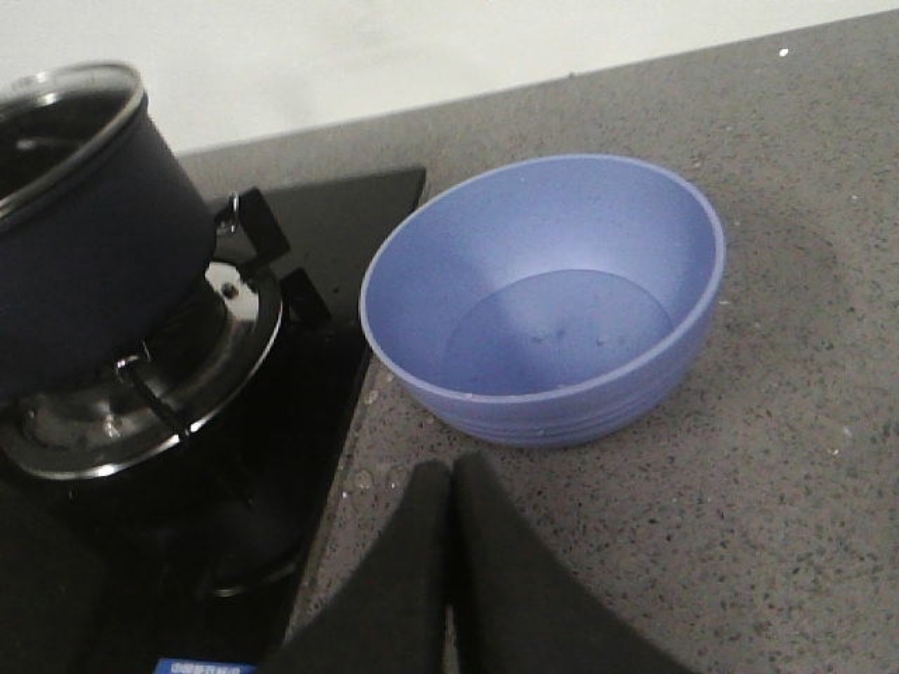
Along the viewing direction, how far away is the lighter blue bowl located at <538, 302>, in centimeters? 34.5 centimeters
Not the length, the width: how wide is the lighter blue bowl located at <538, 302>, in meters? 0.140 meters
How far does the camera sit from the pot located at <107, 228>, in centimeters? 29.9 centimeters
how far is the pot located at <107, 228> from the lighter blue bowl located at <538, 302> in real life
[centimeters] 20.0 centimeters
